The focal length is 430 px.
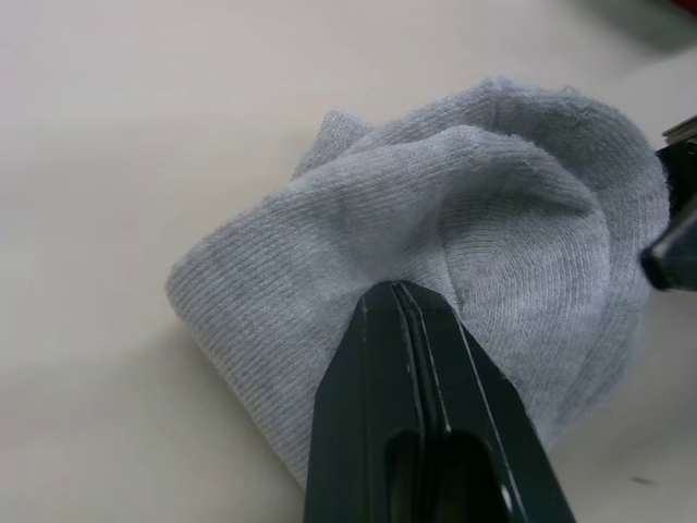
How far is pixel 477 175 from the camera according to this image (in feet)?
0.296

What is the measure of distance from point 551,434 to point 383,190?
6.4 centimetres

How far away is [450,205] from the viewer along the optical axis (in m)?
0.095

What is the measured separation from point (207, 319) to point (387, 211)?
1.55 inches

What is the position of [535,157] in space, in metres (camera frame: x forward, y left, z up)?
(0.092, -0.040, 0.022)

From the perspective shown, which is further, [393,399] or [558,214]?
[558,214]

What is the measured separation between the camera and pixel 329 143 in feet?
0.352

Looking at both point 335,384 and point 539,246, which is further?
point 539,246

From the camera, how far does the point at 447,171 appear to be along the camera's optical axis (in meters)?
0.086

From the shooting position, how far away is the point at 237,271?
77 millimetres

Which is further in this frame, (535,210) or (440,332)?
(535,210)

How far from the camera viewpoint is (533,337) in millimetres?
91

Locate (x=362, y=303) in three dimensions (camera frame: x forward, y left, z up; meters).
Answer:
(0.079, -0.003, -0.008)

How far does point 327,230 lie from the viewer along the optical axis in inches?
3.25

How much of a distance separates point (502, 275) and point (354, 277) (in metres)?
0.036

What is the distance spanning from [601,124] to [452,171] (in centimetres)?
3.8

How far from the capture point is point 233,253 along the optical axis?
0.253 feet

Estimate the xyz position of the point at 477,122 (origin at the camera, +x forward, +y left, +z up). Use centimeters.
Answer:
(9.5, -2.9, 3.1)

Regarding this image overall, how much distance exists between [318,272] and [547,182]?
54 mm

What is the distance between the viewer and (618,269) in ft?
0.315
